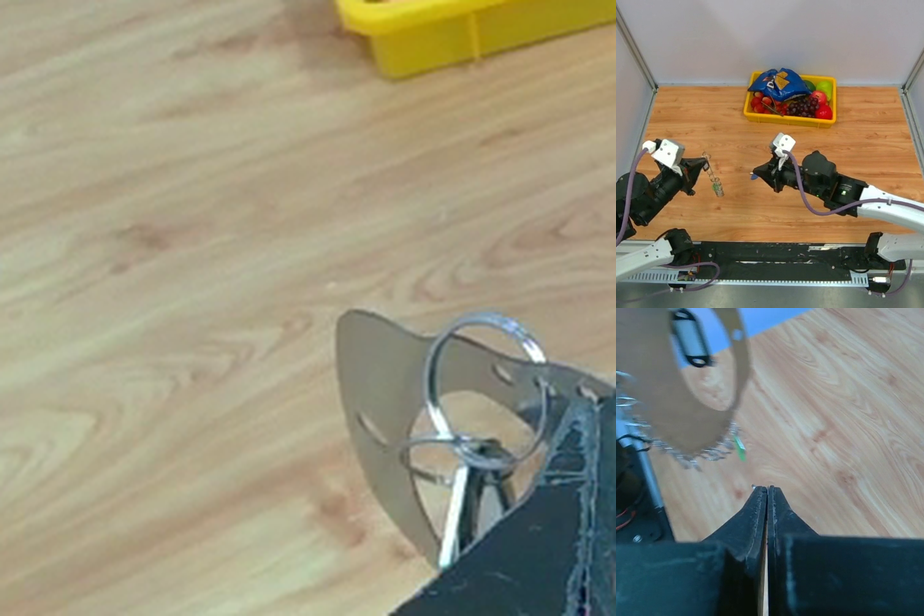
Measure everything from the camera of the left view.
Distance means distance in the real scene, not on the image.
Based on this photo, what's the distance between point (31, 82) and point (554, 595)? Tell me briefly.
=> Around 0.632 metres, point to point.
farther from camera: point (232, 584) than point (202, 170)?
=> no
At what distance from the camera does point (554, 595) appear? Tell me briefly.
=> Somewhere near 0.086 metres.
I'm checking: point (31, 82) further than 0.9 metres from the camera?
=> no
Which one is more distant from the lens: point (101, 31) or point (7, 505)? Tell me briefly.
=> Point (101, 31) sits farther back.
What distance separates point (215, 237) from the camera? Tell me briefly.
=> Point (215, 237) sits about 0.604 metres away.
